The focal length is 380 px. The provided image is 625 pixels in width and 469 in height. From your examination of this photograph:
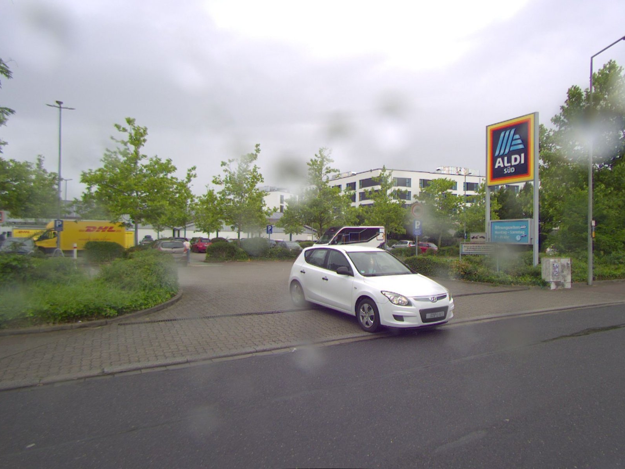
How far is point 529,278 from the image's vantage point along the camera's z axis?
42.5 feet

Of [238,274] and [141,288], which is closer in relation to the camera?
[141,288]

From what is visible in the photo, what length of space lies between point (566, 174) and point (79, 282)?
23.8m

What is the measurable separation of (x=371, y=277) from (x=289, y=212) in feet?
84.1

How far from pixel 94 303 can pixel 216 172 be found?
74.3 feet

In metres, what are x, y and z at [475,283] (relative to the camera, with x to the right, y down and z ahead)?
(5.56, 1.59, 12.89)

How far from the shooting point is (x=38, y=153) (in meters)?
51.2

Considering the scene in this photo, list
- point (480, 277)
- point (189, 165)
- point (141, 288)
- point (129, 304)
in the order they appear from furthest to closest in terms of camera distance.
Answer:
point (189, 165), point (480, 277), point (141, 288), point (129, 304)

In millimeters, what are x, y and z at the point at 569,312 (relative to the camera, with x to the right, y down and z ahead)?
(5752, 1683, 8342)

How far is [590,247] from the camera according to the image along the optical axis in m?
17.4

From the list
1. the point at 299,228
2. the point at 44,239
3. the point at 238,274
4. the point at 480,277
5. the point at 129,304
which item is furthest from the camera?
the point at 299,228

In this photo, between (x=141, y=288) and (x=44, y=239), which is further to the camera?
(x=44, y=239)

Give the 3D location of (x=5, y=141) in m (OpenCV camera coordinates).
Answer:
(-18.00, -5.25, 23.44)

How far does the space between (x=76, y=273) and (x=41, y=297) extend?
87.9 inches

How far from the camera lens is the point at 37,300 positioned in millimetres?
6834

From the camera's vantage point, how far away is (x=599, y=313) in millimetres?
8150

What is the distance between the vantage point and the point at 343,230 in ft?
96.0

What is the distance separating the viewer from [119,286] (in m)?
8.39

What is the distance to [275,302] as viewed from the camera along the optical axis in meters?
9.27

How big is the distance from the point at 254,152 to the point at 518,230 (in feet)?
65.8

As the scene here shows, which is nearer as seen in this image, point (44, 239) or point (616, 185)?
point (616, 185)

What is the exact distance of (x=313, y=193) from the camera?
35.4m

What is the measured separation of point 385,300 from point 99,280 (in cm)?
625
